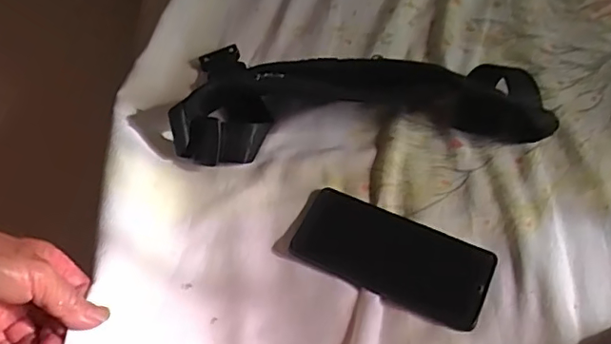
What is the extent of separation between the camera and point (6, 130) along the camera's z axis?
5.516 ft

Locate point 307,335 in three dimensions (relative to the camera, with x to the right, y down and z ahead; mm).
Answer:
(2, 128, 446)

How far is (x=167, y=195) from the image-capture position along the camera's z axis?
50.7 cm

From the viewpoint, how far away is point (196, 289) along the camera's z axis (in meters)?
0.470

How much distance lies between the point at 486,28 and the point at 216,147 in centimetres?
35.0

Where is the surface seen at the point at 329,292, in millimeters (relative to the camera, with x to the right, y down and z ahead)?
(20, 99, 468)

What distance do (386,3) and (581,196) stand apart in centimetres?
31.7

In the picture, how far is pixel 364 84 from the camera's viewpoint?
19.43 inches

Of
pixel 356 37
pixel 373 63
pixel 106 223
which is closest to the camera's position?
pixel 106 223

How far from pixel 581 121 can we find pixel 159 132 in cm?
42.1

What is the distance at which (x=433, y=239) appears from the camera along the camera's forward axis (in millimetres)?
489

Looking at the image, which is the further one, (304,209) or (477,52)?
(477,52)

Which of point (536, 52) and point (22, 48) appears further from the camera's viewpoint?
point (22, 48)

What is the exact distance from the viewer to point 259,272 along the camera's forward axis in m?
0.483

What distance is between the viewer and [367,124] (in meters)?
0.578

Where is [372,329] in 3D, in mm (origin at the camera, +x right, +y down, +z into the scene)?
(52, 123, 445)

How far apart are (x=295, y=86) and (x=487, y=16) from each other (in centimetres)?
29.6

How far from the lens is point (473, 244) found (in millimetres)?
486

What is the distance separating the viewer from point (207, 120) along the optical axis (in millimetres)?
528

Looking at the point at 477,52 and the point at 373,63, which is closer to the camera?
the point at 373,63

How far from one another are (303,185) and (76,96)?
1.177 m

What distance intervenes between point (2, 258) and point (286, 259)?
227mm

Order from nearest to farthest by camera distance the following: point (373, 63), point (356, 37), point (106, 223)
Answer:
point (106, 223), point (373, 63), point (356, 37)
